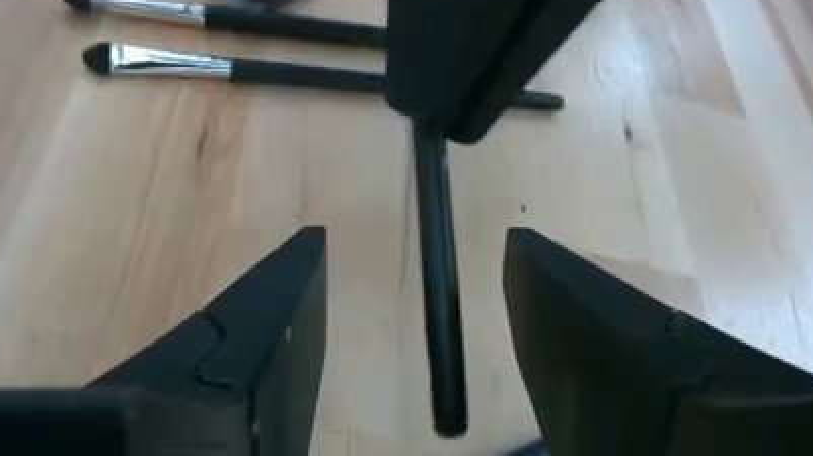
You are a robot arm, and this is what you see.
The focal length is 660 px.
**If someone crossed the black-handled brush at [232, 19] over to the gripper's opposite side, would it move right or left as seen by the camera?**
right

**To keep clear of the black-handled brush at [232, 19], which way should the gripper head, right or left, from the camera's view?**
right

